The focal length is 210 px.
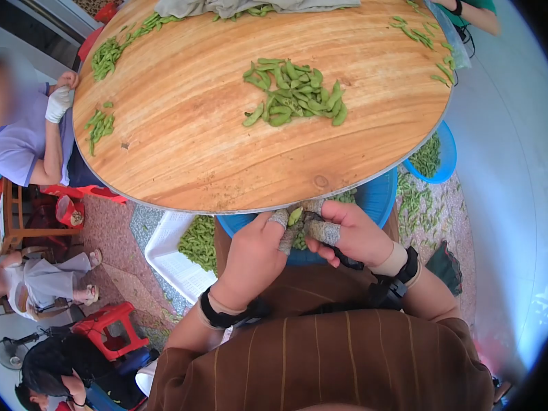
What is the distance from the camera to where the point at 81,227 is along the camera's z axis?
1.18m

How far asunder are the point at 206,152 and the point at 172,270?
0.72 metres

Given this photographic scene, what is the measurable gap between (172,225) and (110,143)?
58.7cm

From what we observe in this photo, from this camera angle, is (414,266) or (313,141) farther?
(313,141)

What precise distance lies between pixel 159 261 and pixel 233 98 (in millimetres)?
802

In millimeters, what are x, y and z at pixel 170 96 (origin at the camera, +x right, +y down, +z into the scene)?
(-190, -203, 321)

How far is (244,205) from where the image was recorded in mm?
299

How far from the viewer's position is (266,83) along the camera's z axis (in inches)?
11.67

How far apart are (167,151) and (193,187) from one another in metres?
0.09

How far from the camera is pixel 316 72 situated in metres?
0.29

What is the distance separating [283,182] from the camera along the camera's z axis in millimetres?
295

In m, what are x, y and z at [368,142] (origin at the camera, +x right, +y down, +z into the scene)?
(0.143, -0.092, 0.285)

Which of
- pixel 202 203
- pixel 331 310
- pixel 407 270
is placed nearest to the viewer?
pixel 407 270

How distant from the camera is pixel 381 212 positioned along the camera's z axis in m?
0.41

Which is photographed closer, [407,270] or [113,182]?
[407,270]

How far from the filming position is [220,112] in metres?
0.31

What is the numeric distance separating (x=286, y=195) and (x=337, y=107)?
15.4 centimetres

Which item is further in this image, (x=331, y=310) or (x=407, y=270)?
(x=331, y=310)

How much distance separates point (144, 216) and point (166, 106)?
105.7 centimetres

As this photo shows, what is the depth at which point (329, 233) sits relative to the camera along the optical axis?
241mm

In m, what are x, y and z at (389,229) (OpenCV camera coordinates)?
(0.289, 0.062, 0.470)

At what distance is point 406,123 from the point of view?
0.28 m

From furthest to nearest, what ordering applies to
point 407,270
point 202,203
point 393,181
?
1. point 393,181
2. point 202,203
3. point 407,270
